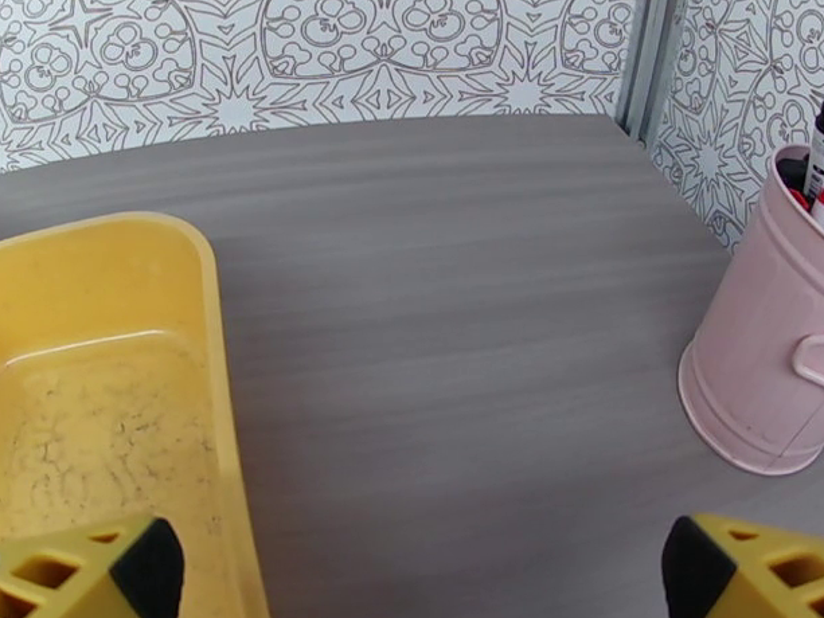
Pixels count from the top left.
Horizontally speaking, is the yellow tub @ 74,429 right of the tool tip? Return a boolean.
false
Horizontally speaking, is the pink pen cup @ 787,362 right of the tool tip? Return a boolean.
true
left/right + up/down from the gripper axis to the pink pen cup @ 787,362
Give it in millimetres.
right: 130, then down: 25
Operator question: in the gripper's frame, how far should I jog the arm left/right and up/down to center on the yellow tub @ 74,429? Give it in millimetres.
left: 159, then down: 66
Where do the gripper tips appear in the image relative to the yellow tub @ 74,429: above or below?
below
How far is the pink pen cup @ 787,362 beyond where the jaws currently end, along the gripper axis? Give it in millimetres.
87
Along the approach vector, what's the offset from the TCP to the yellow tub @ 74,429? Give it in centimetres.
9
